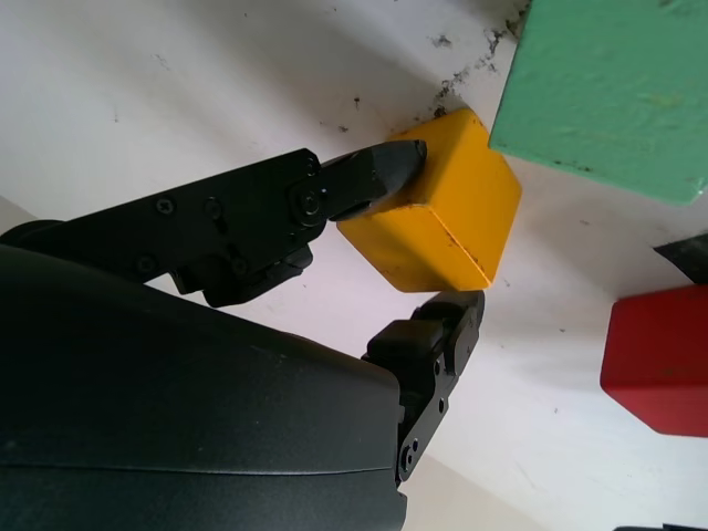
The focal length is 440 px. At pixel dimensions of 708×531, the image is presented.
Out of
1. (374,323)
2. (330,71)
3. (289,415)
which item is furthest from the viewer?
(374,323)

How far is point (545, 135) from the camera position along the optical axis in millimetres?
104

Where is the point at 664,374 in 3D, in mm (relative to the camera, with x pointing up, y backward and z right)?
(-41, -164, 115)

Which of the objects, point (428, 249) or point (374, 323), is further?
point (374, 323)

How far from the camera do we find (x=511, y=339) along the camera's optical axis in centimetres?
27.7

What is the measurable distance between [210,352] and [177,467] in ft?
0.050

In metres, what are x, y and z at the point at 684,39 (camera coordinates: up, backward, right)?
(0.041, -0.077, 0.057)

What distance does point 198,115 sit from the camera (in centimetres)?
24.4

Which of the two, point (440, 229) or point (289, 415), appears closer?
point (289, 415)

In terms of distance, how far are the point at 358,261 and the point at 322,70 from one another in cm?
13.3

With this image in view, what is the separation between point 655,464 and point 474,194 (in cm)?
28.6

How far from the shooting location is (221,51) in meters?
0.199

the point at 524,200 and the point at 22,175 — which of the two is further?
the point at 22,175

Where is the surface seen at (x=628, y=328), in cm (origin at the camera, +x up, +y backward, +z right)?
(-2.7, -19.1, 11.8)

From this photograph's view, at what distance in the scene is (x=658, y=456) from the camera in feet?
0.974

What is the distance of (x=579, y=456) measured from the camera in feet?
1.194

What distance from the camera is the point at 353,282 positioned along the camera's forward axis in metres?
0.312

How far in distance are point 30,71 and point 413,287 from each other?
31.2 centimetres

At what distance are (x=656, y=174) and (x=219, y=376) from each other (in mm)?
100

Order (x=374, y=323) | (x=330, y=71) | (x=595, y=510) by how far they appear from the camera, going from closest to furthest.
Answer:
1. (x=330, y=71)
2. (x=374, y=323)
3. (x=595, y=510)

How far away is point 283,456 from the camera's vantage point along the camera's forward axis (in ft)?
0.230

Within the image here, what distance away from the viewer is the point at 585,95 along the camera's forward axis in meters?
0.092

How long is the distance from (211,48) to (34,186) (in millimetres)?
423
